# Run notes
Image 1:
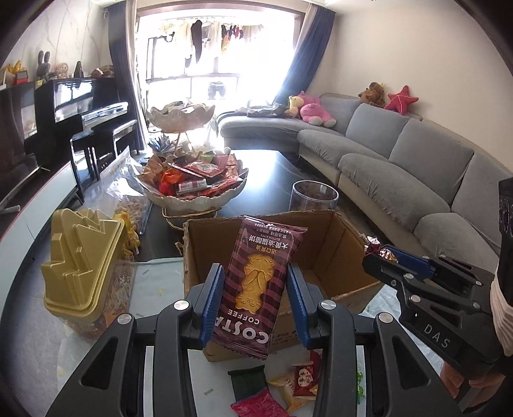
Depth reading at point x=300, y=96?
217.2 centimetres or so.
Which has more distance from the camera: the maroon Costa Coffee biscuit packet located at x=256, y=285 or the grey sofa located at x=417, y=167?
The grey sofa, it's more distant.
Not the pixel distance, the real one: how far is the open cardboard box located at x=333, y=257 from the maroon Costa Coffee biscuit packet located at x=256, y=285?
Roughly 23.4 centimetres in a straight line.
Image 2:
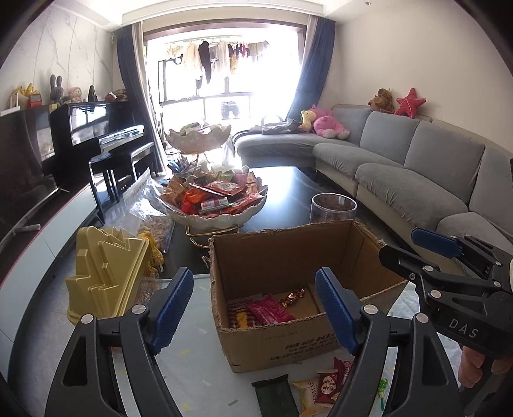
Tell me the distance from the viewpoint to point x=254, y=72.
Approximately 268.6 centimetres.
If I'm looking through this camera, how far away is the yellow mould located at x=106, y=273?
Depth: 21.7 centimetres.
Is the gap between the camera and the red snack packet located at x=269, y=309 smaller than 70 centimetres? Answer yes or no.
yes
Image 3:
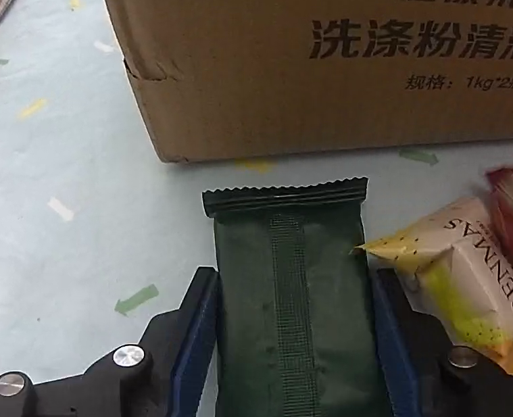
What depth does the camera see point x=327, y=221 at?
12.5 centimetres or so.
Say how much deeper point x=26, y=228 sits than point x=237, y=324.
It's 2.9 centimetres farther away.
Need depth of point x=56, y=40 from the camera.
20.0 centimetres or so.
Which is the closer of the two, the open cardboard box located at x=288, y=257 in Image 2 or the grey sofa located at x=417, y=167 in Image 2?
the open cardboard box
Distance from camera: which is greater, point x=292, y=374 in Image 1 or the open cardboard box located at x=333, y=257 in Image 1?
The open cardboard box located at x=333, y=257 in Image 1 is deeper.
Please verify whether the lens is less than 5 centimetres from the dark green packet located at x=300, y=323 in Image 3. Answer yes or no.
no
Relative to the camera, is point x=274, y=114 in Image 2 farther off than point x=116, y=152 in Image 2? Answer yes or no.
yes
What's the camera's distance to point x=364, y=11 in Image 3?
It's roughly 9.2 centimetres from the lens.
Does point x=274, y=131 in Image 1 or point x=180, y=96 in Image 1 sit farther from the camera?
The farther one is point x=180, y=96 in Image 1.
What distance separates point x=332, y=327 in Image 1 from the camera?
Roughly 6.5 centimetres.
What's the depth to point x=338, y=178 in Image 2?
It's 147.0 centimetres away.
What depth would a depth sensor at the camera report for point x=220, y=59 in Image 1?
Depth: 283.7 centimetres.
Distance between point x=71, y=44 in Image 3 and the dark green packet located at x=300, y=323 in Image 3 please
The distance is about 18.5 centimetres.
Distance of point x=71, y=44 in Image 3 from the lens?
I'd say 19.7 centimetres.
